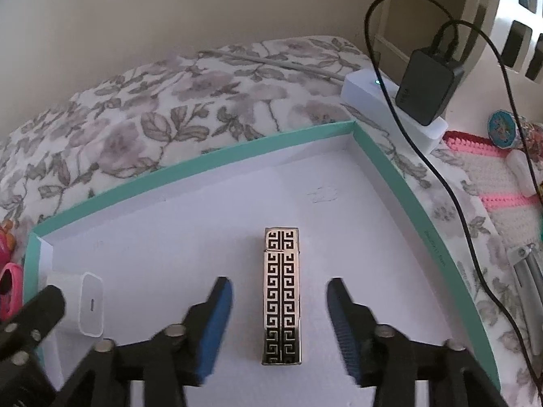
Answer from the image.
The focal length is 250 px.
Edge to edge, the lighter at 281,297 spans 2 centimeters.
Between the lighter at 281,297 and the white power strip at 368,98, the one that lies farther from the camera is the white power strip.
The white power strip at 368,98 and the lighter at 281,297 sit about 20 centimeters from each other.
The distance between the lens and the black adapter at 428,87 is 16 centimeters.
